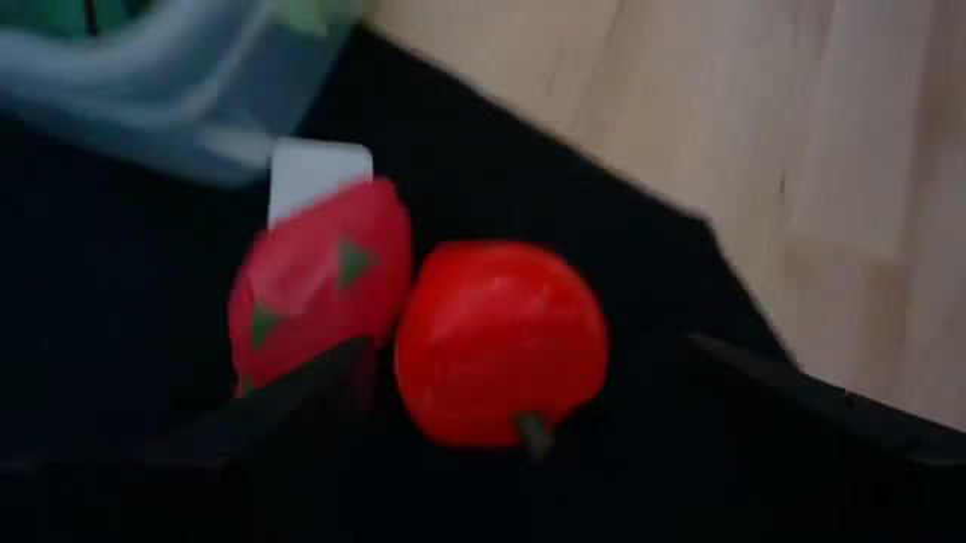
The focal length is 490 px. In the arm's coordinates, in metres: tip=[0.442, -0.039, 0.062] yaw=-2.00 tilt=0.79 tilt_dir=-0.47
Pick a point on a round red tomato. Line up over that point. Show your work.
Round red tomato: at (501, 343)
Where the gripper would land: (527, 370)
Error right in the picture ~ -0.007 m
Error up in the picture ~ 0.007 m
Picture right, in the arm's axes = (cos(yaw), sin(yaw)) = (cos(-2.00), sin(-2.00)) = (-0.416, -0.909)
Picture up, in the arm's axes = (-sin(yaw), cos(yaw)) = (0.909, -0.416)
Move = error right * picture right + error up * picture up = -0.007 * (-0.416, -0.909) + 0.007 * (0.909, -0.416) = (0.009, 0.003) m
New position = tip + move = (0.442, -0.039) + (0.009, 0.003) = (0.451, -0.036) m
Distance to move = sqrt(0.009**2 + 0.003**2) = 0.009 m
Lined up already (within 0.02 m)? 0.009 < 0.02, so yes
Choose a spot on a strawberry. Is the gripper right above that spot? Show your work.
Strawberry: at (317, 284)
Where the gripper would land: (527, 370)
Error right in the picture ~ -0.054 m
Error up in the picture ~ 0.022 m
Picture right, in the arm's axes = (cos(yaw), sin(yaw)) = (cos(-2.00), sin(-2.00)) = (-0.416, -0.909)
Picture up, in the arm's axes = (-sin(yaw), cos(yaw)) = (0.909, -0.416)
Move = error right * picture right + error up * picture up = -0.054 * (-0.416, -0.909) + 0.022 * (0.909, -0.416) = (0.042, 0.040) m
New position = tip + move = (0.442, -0.039) + (0.042, 0.040) = (0.484, 0.001) m
Distance to move = sqrt(0.042**2 + 0.040**2) = 0.058 m
Lined up (within 0.02 m)? 0.058 >= 0.02, so no
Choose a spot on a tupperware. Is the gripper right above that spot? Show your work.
Tupperware: at (166, 91)
Where the gripper would land: (527, 370)
Error right in the picture ~ -0.092 m
Error up in the picture ~ 0.064 m
Picture right, in the arm's axes = (cos(yaw), sin(yaw)) = (cos(-2.00), sin(-2.00)) = (-0.416, -0.909)
Picture up, in the arm's axes = (-sin(yaw), cos(yaw)) = (0.909, -0.416)
Move = error right * picture right + error up * picture up = -0.092 * (-0.416, -0.909) + 0.064 * (0.909, -0.416) = (0.096, 0.057) m
New position = tip + move = (0.442, -0.039) + (0.096, 0.057) = (0.538, 0.018) m
Distance to move = sqrt(0.096**2 + 0.057**2) = 0.112 m
Lined up (within 0.02 m)? 0.112 >= 0.02, so no
